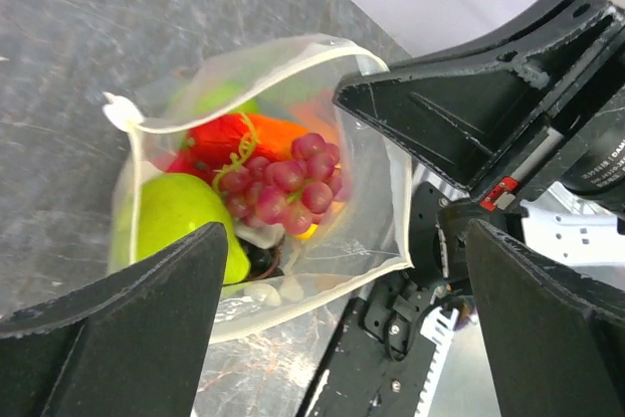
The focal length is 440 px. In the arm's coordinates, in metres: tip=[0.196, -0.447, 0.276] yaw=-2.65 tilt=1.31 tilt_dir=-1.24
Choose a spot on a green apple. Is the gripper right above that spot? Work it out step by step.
Green apple: pixel (182, 205)
Going straight down, the gripper lands at: (185, 304)
Gap right in the image ≈ -0.032 m
Gap up in the image ≈ 0.044 m
Image right, in the arm's axes = (cos(yaw), sin(yaw)) = (cos(-2.65), sin(-2.65)) = (-0.882, -0.472)
Image up, in the arm's axes = (-sin(yaw), cos(yaw)) = (0.472, -0.882)
Move = gap right * image right + gap up * image up = -0.032 * (-0.882, -0.472) + 0.044 * (0.472, -0.882) = (0.049, -0.024) m
Target = tip + move = (0.196, -0.447) + (0.049, -0.024) = (0.245, -0.471) m
Distance to move = sqrt(0.049^2 + (-0.024)^2) = 0.055 m
Lined up (within 0.02 m)? 0.055 >= 0.02, so no
